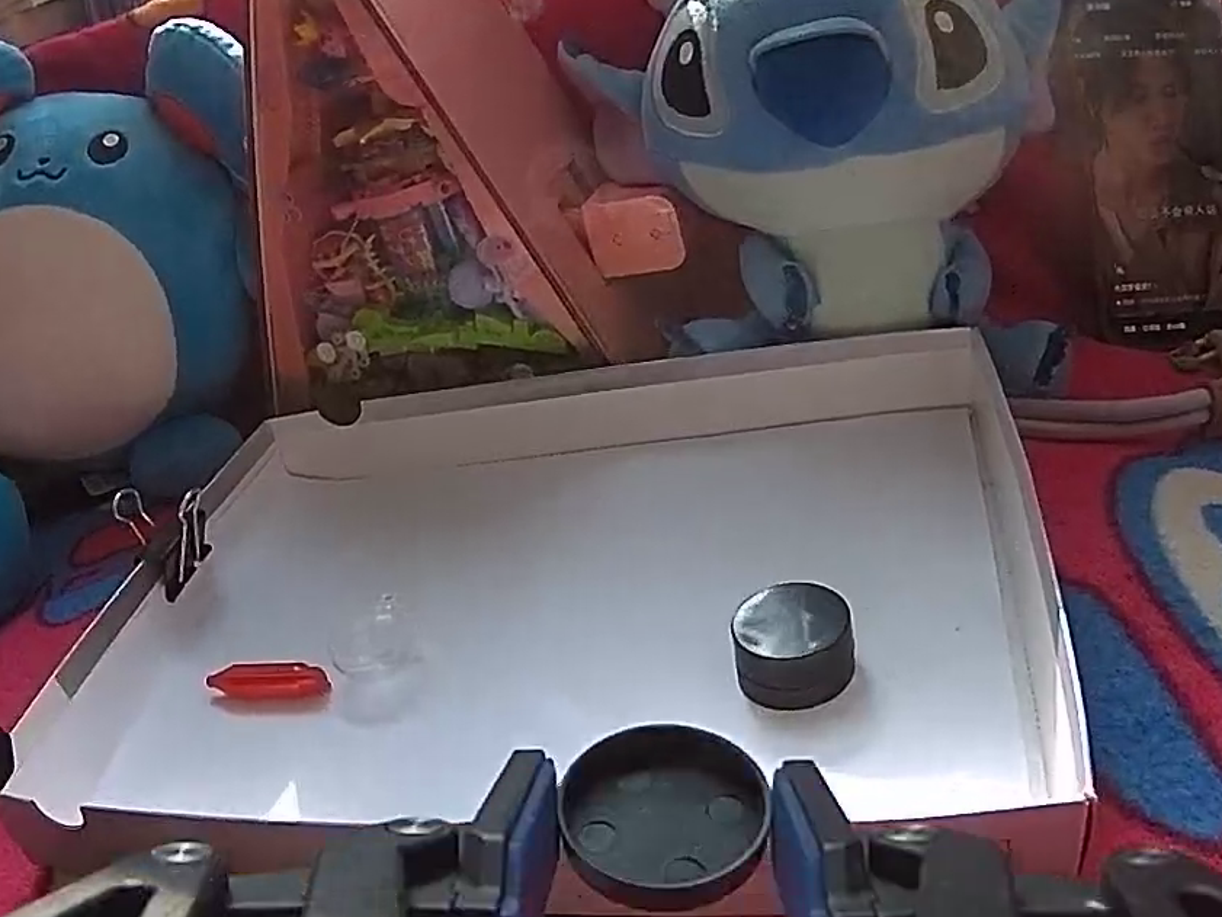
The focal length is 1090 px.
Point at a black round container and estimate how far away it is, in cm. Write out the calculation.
Position in the image: (792, 645)
Edges: (786, 581), (802, 711)
Size in pixels = sqrt((802 - 786)^2 + (711 - 581)^2) = 131 px
Actual size: about 3.7 cm
Distance from the camera = focal length * actual size / size in pixels = 1090 * 3.7 / 131 = 30.8 cm
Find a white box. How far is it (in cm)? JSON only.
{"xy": [1039, 611], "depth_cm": 27.2}
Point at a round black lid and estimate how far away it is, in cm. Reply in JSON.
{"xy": [666, 818], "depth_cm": 14.6}
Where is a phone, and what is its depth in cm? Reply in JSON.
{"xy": [1161, 153], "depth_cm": 40.9}
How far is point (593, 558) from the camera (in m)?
0.37
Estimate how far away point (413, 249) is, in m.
0.44
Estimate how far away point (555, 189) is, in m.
0.43
